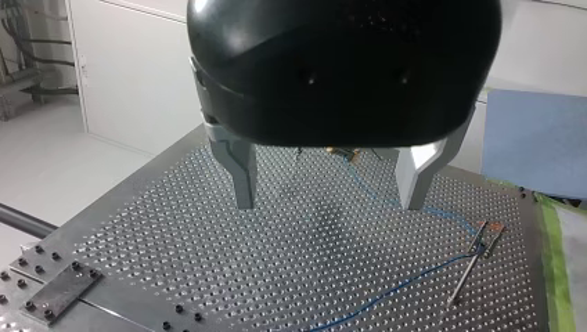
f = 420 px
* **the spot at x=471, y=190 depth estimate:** 99 centimetres
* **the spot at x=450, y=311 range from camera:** 67 centimetres
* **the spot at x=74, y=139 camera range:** 204 centimetres
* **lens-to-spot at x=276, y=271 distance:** 68 centimetres
